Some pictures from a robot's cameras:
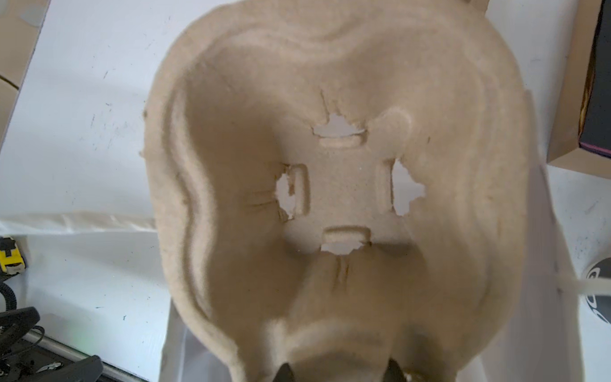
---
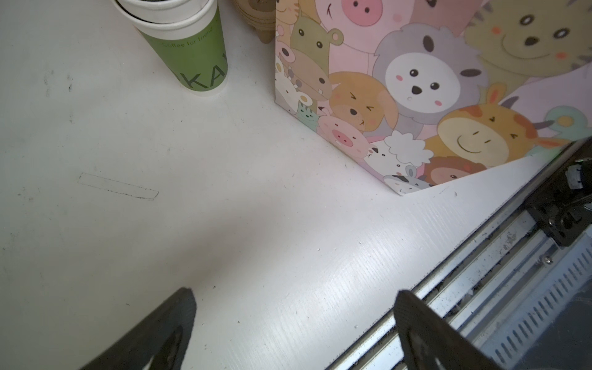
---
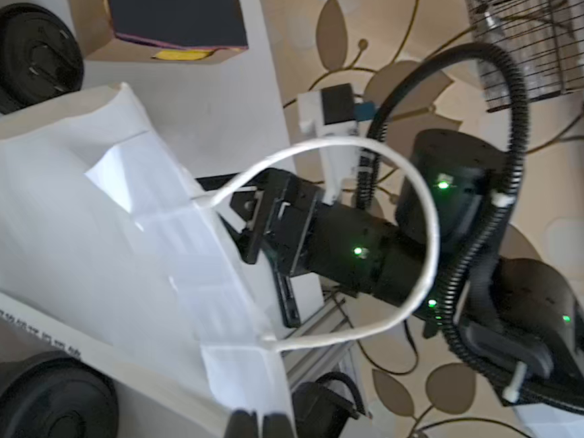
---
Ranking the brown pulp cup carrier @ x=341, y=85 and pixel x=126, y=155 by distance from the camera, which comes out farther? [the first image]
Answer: Pixel x=126, y=155.
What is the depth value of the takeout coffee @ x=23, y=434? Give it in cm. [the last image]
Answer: Roughly 24.5 cm.
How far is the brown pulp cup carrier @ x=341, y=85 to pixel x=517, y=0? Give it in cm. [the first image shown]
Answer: Roughly 40.7 cm.
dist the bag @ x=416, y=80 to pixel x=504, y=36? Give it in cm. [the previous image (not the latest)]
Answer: Roughly 4.5 cm.
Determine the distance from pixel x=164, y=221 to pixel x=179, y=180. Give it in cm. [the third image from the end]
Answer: Roughly 1.1 cm.
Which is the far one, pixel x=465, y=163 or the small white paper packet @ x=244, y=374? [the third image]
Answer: Pixel x=465, y=163.
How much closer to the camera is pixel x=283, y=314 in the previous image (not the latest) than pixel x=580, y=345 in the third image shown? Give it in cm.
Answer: 7.8 cm.
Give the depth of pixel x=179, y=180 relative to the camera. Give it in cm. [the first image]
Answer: Roughly 8.5 cm.
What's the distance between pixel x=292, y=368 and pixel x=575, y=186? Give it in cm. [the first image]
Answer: Roughly 37.9 cm.
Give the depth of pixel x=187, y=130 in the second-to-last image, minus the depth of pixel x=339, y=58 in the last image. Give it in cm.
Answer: -45.9 cm.
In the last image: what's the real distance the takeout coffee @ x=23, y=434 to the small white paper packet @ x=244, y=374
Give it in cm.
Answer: Roughly 12.6 cm.
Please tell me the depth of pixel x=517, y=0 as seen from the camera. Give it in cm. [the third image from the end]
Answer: Roughly 35.1 cm.
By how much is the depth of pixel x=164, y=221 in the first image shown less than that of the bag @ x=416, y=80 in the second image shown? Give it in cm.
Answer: 5.7 cm.
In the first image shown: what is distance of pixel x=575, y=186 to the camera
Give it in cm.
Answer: Roughly 30.2 cm.
